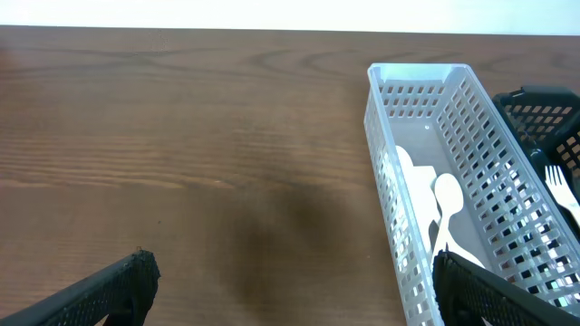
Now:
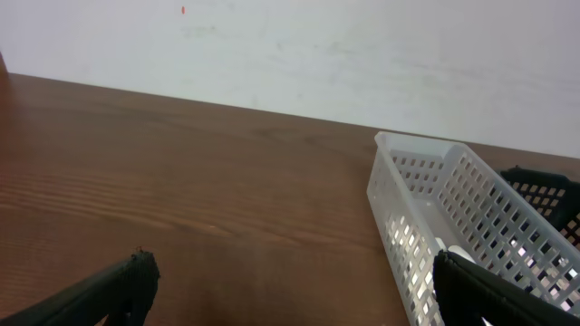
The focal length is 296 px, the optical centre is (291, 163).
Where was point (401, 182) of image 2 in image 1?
[385, 126]
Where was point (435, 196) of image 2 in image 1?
[434, 119]
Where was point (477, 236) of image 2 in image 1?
[467, 165]
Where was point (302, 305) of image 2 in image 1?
[300, 246]
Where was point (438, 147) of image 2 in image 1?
[438, 71]
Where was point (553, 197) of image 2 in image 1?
[557, 115]
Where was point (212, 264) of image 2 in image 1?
[222, 218]
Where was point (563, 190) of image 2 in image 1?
[569, 108]
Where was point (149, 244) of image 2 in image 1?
[166, 206]
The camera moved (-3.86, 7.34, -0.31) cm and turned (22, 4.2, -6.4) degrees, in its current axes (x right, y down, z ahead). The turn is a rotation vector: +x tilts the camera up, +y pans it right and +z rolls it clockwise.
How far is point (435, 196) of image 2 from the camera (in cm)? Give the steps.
Match in image 1: (434, 119)
Lens distortion: small
Without the rotation = (434, 119) rotated by (-22, -4.2, 6.4) degrees = (409, 249)
Parallax in y = 249 - 196 = 53 px
Pixels from centre = 249 - 163 = 86 px
Depth = (focal length * move down - pixels from centre * move ahead) / parallax = (296 * 7.34 - 86 * (-0.31)) / 53 = (2172.64 - (-26.66)) / 53 = 2199.3 / 53 = 41.5 cm
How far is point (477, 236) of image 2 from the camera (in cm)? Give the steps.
Match in image 1: (467, 165)
Lens distortion: small
Without the rotation = (467, 165) rotated by (-22, -4.2, 6.4) degrees = (445, 302)
Parallax in y = 302 - 236 = 66 px
Pixels from centre = 302 - 163 = 139 px
Depth = (focal length * move down - pixels from centre * move ahead) / parallax = (296 * 7.34 - 139 * (-0.31)) / 66 = (2172.64 - (-43.09)) / 66 = 2215.73 / 66 = 33.6 cm
